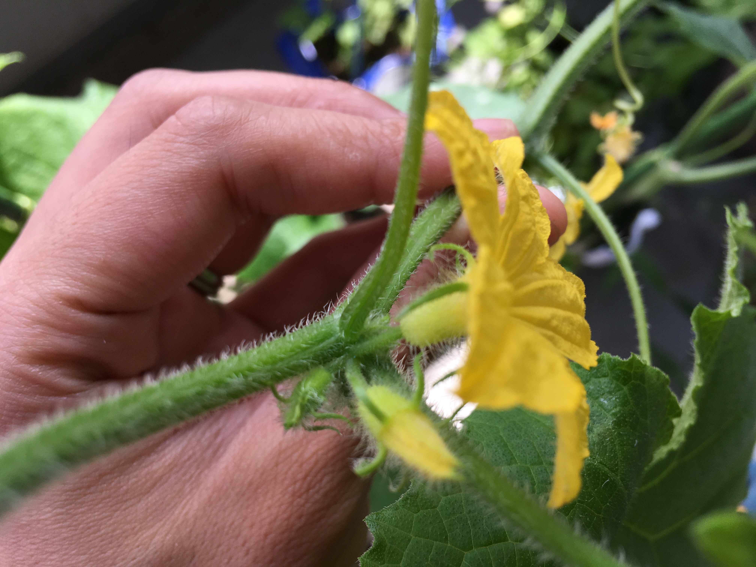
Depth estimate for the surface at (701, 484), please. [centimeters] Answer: Approx. 15.5cm
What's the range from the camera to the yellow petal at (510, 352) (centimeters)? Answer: Approx. 9.5cm
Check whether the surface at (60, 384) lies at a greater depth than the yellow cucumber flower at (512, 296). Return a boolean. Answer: True
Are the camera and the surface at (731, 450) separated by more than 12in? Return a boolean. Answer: False
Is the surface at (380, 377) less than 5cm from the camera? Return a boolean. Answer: False
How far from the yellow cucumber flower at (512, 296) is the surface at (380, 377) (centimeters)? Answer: Approx. 2.5cm
